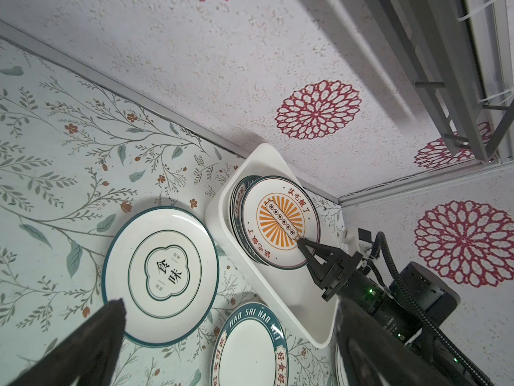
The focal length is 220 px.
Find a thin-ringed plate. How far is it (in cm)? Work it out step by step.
Pixel: (160, 267)
Edges: (128, 221), (194, 329)
Apparent span = √((194 − 128)² + (329 − 221)²) = 127 px
Actual span ≈ 18.2 cm
Distance from the camera = focal length × actual span / apparent span = 220 × 18.2 / 127 = 31.5 cm
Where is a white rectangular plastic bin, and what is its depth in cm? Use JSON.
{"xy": [289, 292], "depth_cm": 48.2}
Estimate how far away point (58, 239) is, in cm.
27.2
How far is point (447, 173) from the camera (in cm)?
63.8
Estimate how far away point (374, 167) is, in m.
0.657
